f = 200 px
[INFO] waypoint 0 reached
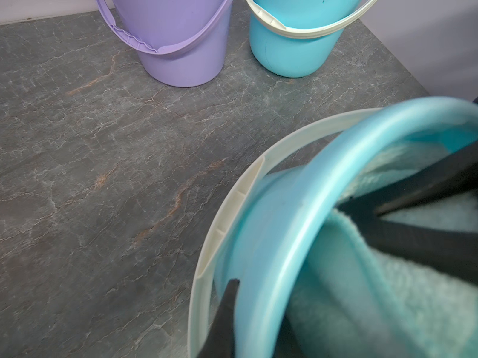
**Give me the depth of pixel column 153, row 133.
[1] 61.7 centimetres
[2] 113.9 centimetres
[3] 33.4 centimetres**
3

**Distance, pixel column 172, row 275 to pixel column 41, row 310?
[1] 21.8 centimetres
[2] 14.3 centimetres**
2

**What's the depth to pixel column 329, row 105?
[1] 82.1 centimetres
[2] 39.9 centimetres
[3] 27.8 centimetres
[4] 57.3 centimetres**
2

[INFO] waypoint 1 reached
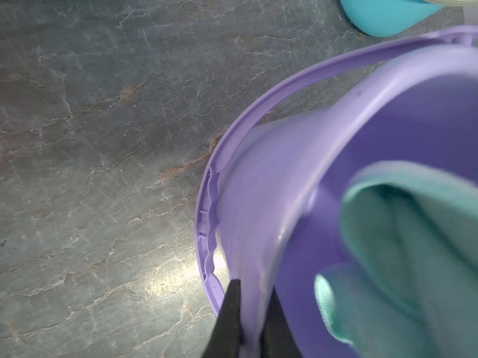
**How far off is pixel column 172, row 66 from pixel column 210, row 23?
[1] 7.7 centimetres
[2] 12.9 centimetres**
1

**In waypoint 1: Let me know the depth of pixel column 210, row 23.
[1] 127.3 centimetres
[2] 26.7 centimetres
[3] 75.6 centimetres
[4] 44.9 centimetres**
2

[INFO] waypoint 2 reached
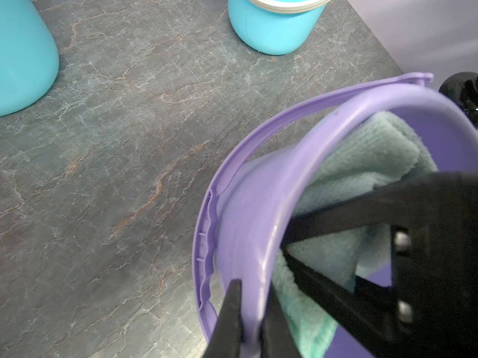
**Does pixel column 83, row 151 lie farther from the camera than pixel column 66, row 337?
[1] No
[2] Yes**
2

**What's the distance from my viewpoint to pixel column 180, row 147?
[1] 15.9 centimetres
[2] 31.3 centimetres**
2

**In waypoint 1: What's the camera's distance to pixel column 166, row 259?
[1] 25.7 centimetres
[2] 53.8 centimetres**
1

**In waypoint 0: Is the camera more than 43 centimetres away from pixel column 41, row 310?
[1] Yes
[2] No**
2

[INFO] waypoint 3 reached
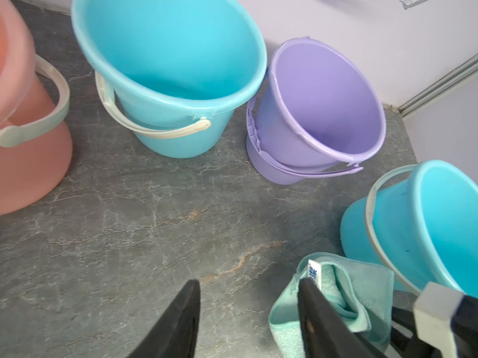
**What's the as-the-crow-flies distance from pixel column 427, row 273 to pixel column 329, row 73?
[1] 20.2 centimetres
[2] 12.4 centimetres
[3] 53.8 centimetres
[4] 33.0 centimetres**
4

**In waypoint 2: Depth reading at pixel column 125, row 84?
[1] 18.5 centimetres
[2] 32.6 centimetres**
2

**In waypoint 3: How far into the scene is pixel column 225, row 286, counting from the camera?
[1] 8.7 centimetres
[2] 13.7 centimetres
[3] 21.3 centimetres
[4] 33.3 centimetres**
4

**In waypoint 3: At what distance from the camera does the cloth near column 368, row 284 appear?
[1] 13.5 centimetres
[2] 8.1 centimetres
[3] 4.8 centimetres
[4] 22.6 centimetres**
4

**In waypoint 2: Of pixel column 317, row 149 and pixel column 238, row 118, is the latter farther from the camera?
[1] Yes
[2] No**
1

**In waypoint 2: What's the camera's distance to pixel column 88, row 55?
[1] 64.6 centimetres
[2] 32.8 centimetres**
2

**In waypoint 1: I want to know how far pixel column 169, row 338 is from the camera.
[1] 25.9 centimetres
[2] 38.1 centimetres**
1

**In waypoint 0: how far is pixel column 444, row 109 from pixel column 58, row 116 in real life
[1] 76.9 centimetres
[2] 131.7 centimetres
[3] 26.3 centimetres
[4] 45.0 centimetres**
4

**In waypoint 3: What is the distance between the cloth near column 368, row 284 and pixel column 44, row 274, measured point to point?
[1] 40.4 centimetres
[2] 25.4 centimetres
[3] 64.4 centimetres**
1

